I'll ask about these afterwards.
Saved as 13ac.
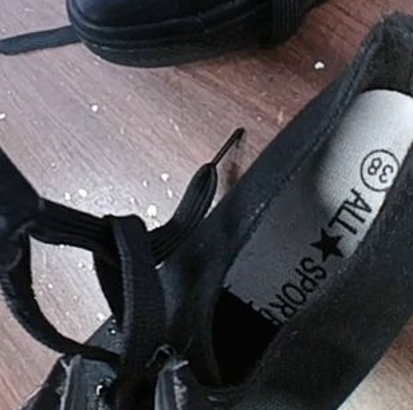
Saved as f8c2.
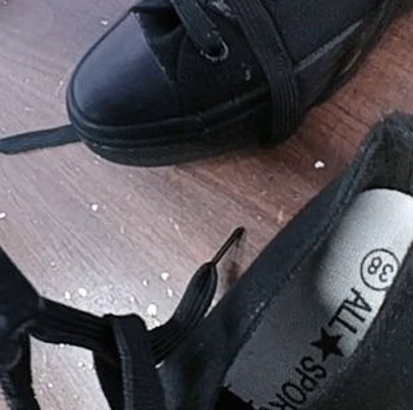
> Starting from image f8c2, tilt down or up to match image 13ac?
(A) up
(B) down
(B) down
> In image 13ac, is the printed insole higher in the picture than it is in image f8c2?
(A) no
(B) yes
(B) yes
